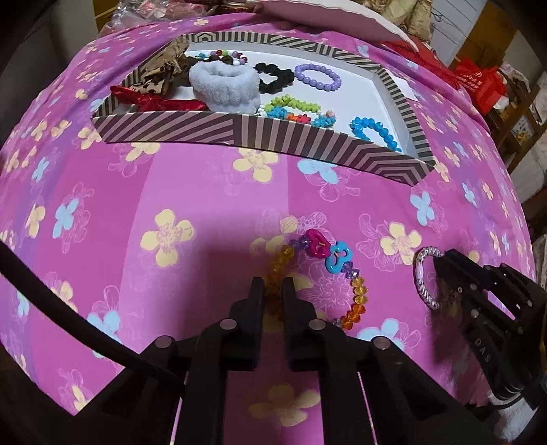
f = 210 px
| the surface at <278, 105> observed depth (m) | 0.183 |
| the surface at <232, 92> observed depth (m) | 0.137 |
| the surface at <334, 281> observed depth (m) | 0.137 |
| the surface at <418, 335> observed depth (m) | 0.128 |
